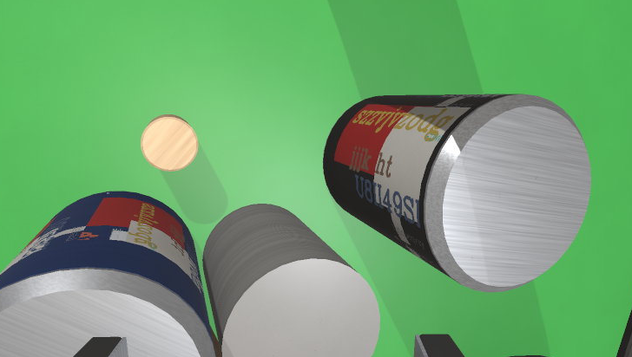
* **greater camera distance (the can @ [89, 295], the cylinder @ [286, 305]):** the cylinder
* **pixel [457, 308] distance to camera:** 29.5 centimeters
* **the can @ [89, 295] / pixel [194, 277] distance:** 4.9 centimeters
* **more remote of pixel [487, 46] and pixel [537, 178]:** pixel [487, 46]
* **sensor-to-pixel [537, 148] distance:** 15.0 centimeters
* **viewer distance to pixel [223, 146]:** 22.3 centimeters
